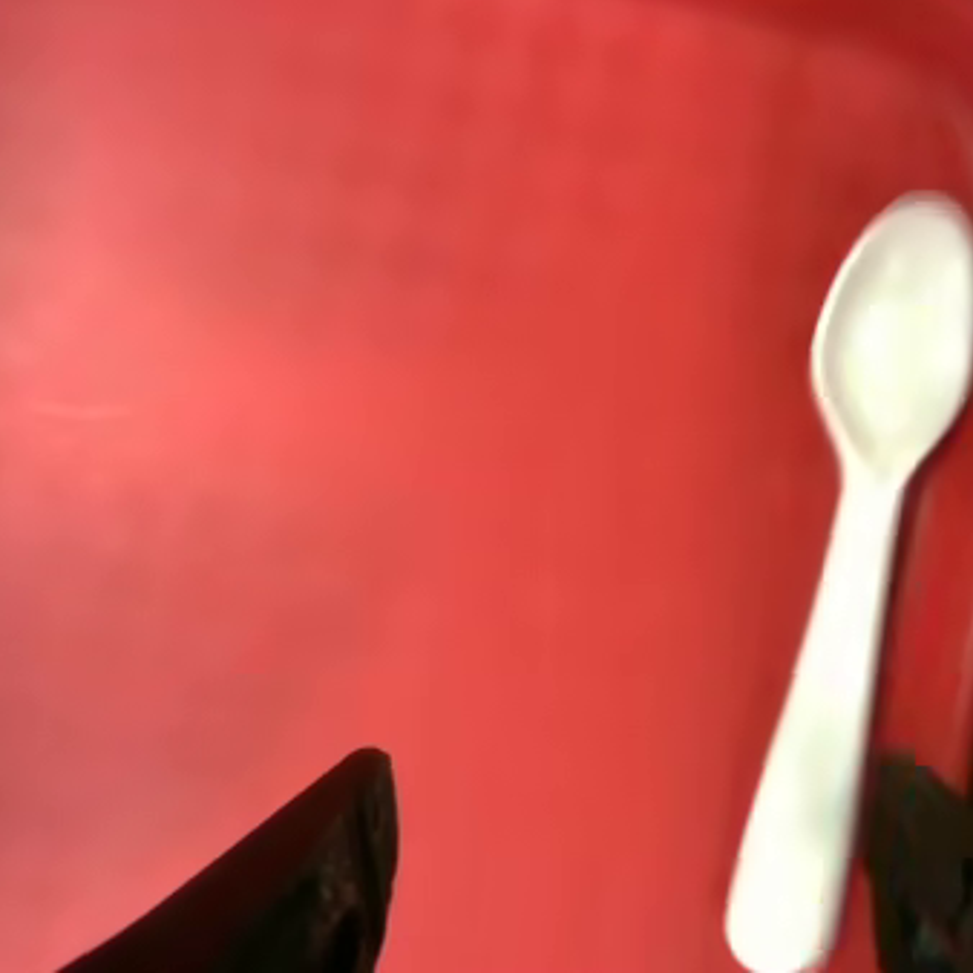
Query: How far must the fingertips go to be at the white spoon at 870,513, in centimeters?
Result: 10.9
